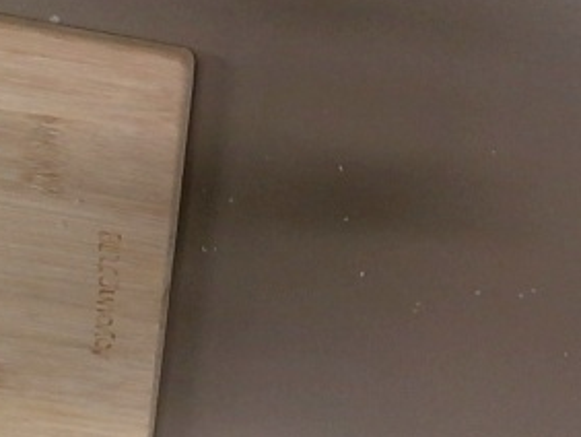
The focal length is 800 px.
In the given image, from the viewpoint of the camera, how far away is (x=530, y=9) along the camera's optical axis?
31.7cm

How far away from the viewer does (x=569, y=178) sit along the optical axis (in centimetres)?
34.9

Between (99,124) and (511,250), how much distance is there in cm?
19.2

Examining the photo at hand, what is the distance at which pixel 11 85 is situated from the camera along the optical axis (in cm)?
32.8

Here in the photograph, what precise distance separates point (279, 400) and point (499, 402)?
11.1 cm

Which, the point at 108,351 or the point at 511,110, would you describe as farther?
the point at 108,351

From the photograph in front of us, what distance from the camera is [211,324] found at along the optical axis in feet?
1.28

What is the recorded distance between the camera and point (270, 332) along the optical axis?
390 mm

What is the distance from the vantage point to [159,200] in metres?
0.35

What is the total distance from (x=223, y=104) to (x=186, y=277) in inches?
3.45

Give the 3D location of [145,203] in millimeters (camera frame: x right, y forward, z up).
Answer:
(-63, 350, 7)

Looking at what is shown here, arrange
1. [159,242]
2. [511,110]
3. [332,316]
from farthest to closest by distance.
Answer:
[332,316], [159,242], [511,110]

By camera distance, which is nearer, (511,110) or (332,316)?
(511,110)

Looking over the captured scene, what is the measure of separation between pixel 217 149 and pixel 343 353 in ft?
0.40

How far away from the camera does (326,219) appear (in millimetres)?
363

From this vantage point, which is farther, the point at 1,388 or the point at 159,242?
the point at 1,388

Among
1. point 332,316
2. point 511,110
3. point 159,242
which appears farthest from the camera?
point 332,316

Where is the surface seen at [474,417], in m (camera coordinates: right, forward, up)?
(0.094, 0.408, -0.101)

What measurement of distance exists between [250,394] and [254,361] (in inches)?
0.81

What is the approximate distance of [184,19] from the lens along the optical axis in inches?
12.80

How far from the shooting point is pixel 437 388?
40.1cm

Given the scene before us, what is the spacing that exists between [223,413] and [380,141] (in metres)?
0.17

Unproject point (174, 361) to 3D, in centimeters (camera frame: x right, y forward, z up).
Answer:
(-5.8, 40.0, -7.1)
